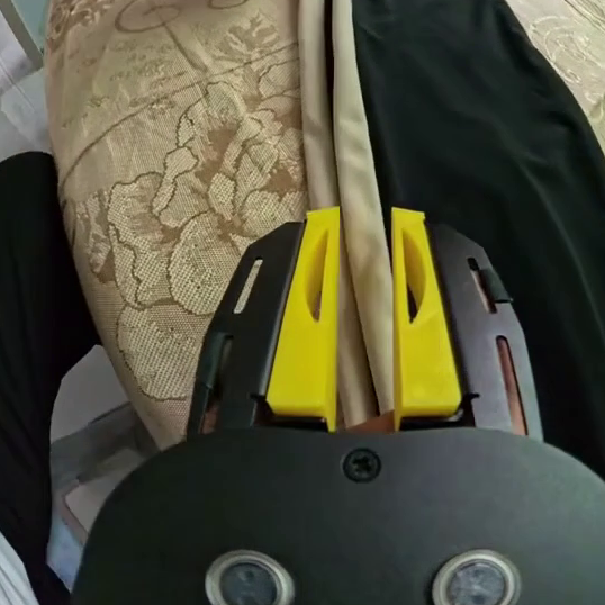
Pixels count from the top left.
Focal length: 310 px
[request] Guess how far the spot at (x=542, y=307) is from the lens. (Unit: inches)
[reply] Approximately 9.3 inches.
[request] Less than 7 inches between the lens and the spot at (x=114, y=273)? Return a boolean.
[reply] False
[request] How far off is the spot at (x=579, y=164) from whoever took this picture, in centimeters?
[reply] Maybe 25.9 centimeters.
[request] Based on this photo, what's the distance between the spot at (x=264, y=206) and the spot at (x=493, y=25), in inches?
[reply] Roughly 19.0 inches.
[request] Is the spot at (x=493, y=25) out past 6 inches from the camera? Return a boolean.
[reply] True
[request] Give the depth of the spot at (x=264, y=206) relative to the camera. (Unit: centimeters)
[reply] The depth is 27.6 centimeters.
